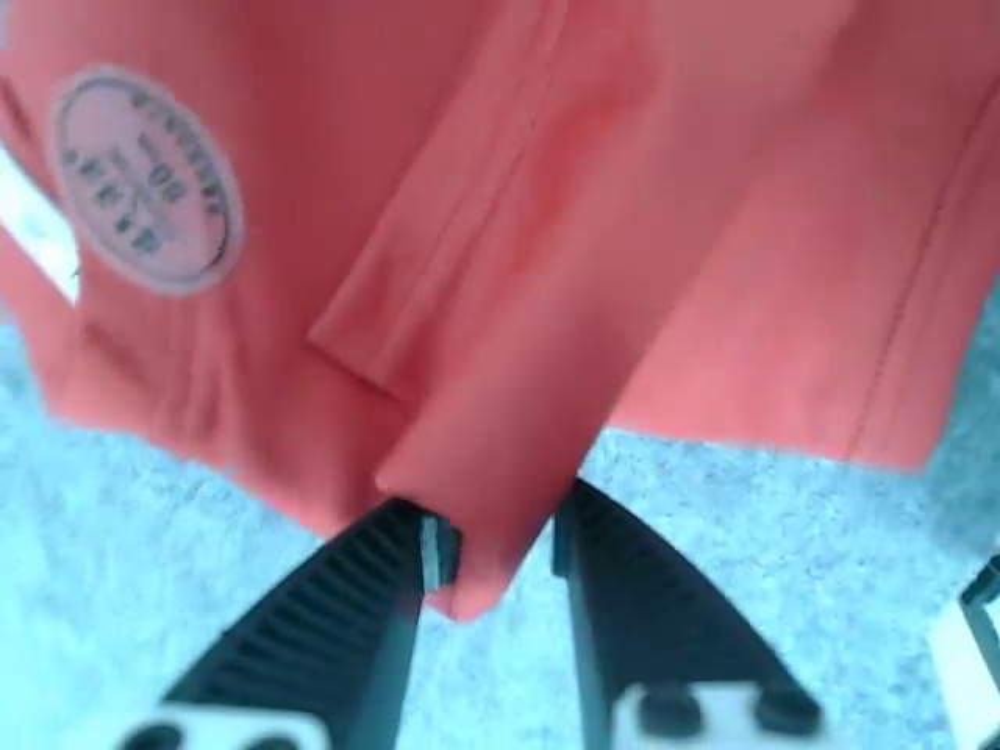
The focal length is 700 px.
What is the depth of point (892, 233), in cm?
14.4
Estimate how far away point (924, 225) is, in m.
0.14
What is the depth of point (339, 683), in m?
0.09
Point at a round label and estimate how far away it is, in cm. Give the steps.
Position in the image: (142, 182)
Opposite edges: (80, 228), (207, 132)
Span in pixels = sqrt((207 - 80)^2 + (228 - 132)^2) = 159 px
Real span: about 3.3 cm
Distance = focal length * real span / span in pixels = 700 * 3.3 / 159 = 14.5 cm
